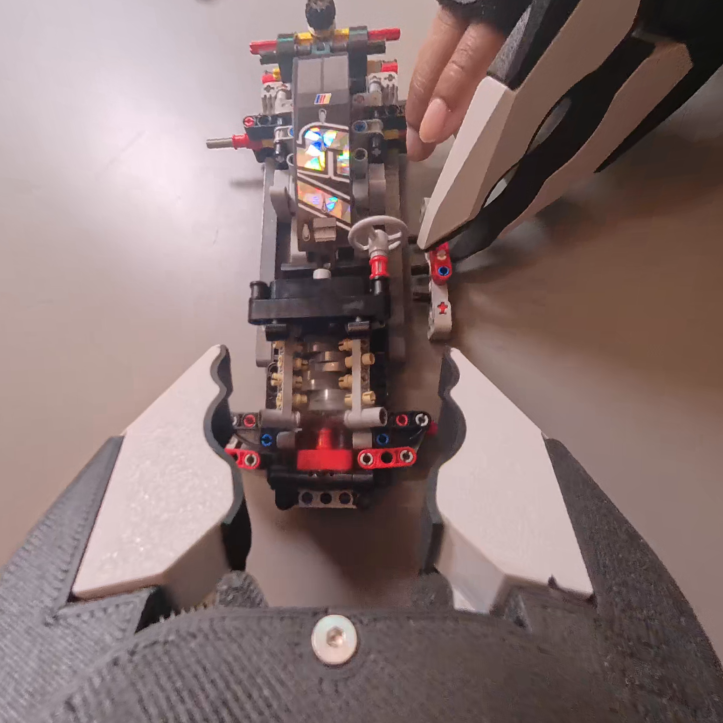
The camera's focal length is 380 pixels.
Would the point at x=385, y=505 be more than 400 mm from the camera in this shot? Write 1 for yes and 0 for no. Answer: 0
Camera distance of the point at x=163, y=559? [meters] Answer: 0.059 m
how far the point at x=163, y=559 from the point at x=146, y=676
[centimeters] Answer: 1.9 cm
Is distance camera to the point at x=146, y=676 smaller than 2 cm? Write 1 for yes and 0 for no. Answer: 0
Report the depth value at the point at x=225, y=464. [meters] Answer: 0.078 m
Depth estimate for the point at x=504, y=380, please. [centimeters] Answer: 18.6 cm
